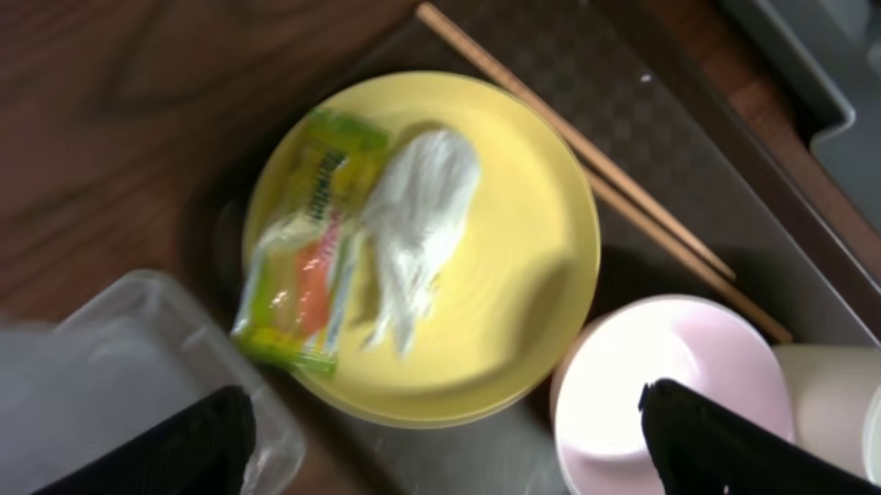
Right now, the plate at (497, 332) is six inches from the gripper tips.
